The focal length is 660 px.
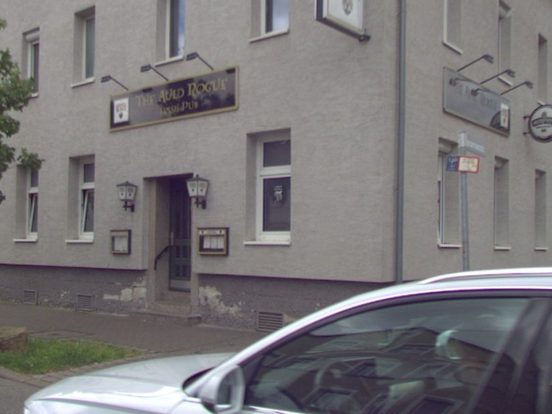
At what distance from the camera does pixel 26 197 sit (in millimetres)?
15722

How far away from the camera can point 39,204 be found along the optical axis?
14.8 meters

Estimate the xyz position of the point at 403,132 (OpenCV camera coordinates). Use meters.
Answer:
(1.84, -1.06, 9.91)

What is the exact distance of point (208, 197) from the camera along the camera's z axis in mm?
11686

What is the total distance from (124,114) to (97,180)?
1.53m

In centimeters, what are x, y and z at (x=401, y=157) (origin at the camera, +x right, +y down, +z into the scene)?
(185, -72, 1011)

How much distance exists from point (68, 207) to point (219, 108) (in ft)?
15.7

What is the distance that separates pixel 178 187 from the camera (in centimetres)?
1300

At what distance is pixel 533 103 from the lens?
51.6 feet

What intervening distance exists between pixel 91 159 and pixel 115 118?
1.46m

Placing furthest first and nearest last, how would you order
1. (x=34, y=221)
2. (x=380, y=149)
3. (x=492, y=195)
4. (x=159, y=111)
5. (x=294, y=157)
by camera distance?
1. (x=34, y=221)
2. (x=492, y=195)
3. (x=159, y=111)
4. (x=294, y=157)
5. (x=380, y=149)

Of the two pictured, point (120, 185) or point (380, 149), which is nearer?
point (380, 149)

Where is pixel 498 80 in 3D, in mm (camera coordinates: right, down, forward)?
(4422, -2446, 13770)

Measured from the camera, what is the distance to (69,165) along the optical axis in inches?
564

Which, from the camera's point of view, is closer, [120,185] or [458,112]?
[458,112]

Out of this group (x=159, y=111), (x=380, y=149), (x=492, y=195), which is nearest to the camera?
(x=380, y=149)

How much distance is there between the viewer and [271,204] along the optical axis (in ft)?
36.9

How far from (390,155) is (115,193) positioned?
6.05 metres

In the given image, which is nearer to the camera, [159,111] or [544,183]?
[159,111]

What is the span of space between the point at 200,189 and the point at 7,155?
13.6ft

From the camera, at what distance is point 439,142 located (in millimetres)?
11317

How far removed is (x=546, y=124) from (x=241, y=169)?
7.42m

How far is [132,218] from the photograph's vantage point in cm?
1292
